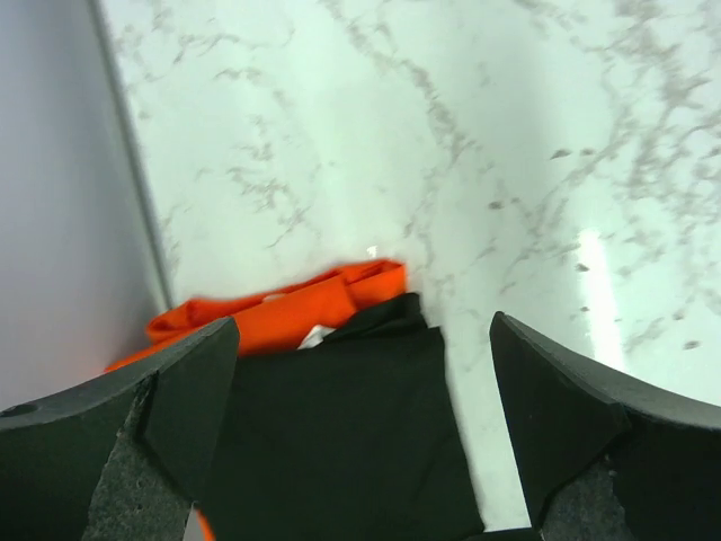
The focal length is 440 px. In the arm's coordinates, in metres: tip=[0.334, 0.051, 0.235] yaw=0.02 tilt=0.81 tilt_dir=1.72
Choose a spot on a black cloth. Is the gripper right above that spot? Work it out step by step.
Black cloth: at (339, 444)
Going straight down, the gripper lands at: (402, 276)
Offset right in the picture ≈ -0.052 m
Offset up in the picture ≈ -0.140 m
Picture right, in the arm's axes = (cos(yaw), sin(yaw)) = (cos(0.02), sin(0.02)) = (1.000, 0.020)
Picture up, in the arm's axes = (-sin(yaw), cos(yaw)) = (-0.020, 1.000)
Move = offset right · picture right + offset up · picture up = -0.052 · (1.000, 0.020) + (-0.140) · (-0.020, 1.000) = (-0.049, -0.141) m
Target = tip + move = (0.334, 0.051) + (-0.049, -0.141) = (0.285, -0.090) m
Length of the move = √((-0.049)² + (-0.141)²) = 0.149 m
Lined up (within 0.02 m)? 0.149 ≥ 0.02, so no
